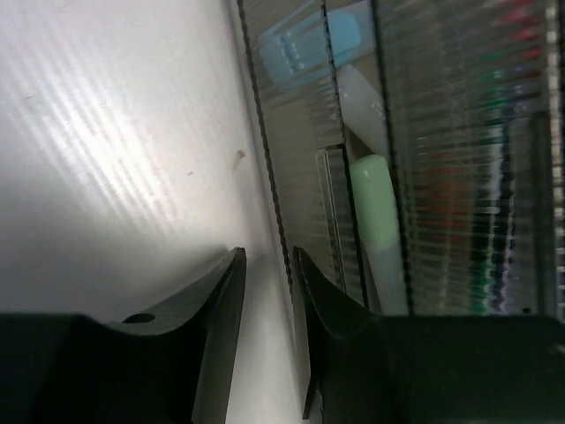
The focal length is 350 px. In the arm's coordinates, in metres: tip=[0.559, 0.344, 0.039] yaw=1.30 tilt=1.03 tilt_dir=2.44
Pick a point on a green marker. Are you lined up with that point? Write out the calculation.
Green marker: at (375, 230)
Spot straight below the gripper: (251, 253)
Offset right in the image: about 0.017 m
Offset up in the image: about 0.013 m
Image right, in the arm's axes = (cos(yaw), sin(yaw)) = (cos(1.30), sin(1.30)) = (0.267, 0.964)
Image up, in the arm's axes = (-sin(yaw), cos(yaw)) = (-0.964, 0.267)
Move = offset right * image right + offset up * image up = 0.017 * (0.267, 0.964) + 0.013 * (-0.964, 0.267) = (-0.008, 0.020) m
Target = tip + move = (0.559, 0.344) + (-0.008, 0.020) = (0.551, 0.364) m
Distance to move = sqrt((-0.008)^2 + 0.020^2) = 0.022 m
Lined up (within 0.02 m)? 0.022 >= 0.02, so no
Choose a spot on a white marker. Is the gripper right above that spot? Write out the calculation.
White marker: at (362, 97)
Spot straight below the gripper: (251, 253)
Offset right in the image: about 0.009 m
Offset up in the image: about 0.057 m
Image right, in the arm's axes = (cos(yaw), sin(yaw)) = (cos(1.30), sin(1.30)) = (0.267, 0.964)
Image up, in the arm's axes = (-sin(yaw), cos(yaw)) = (-0.964, 0.267)
Move = offset right * image right + offset up * image up = 0.009 * (0.267, 0.964) + 0.057 * (-0.964, 0.267) = (-0.053, 0.024) m
Target = tip + move = (0.559, 0.344) + (-0.053, 0.024) = (0.506, 0.368) m
Distance to move = sqrt((-0.053)^2 + 0.024^2) = 0.058 m
Lined up (within 0.02 m)? 0.058 >= 0.02, so no
